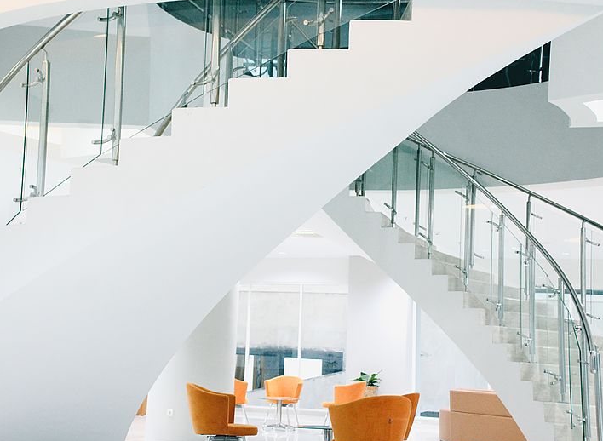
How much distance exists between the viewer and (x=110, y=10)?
5102 millimetres

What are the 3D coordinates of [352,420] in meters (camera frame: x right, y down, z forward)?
(0.45, 1.77, 7.00)

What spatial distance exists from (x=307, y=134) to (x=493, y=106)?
21.3ft

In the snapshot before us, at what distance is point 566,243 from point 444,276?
1.23 m

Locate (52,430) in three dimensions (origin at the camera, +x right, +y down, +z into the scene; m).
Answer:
(-2.02, 1.70, 6.48)

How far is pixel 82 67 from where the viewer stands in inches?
202

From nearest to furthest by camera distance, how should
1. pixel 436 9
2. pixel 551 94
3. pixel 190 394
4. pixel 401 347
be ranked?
pixel 436 9, pixel 551 94, pixel 190 394, pixel 401 347

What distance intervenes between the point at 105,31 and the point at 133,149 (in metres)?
0.91

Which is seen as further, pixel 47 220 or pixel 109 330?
pixel 109 330

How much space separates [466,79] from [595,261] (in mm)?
3528

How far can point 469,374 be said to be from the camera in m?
15.2

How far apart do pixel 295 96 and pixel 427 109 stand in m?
0.78

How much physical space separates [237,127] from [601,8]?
6.88 ft

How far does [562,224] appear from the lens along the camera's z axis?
313 inches

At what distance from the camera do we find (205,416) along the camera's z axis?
7932 millimetres

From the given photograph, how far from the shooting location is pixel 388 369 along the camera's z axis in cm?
1490

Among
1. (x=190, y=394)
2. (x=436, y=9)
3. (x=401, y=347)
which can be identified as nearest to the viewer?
(x=436, y=9)

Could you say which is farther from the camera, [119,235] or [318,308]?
[318,308]

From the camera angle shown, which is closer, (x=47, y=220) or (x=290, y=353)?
(x=47, y=220)

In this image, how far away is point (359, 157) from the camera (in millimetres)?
4977

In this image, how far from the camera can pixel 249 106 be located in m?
4.68

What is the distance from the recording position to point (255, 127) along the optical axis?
4626 millimetres

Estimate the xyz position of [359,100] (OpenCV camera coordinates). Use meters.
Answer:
(0.33, -0.68, 4.49)
